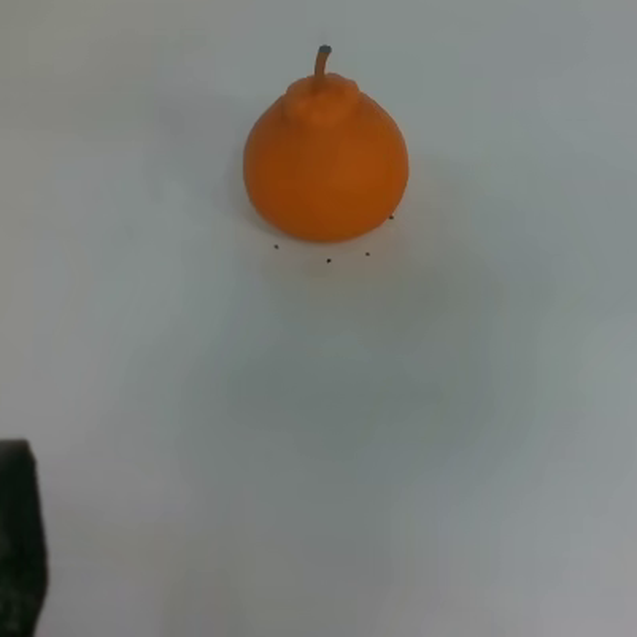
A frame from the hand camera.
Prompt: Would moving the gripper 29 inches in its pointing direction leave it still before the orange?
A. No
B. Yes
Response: A.

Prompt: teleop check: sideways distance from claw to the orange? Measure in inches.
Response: left 0.3 inches

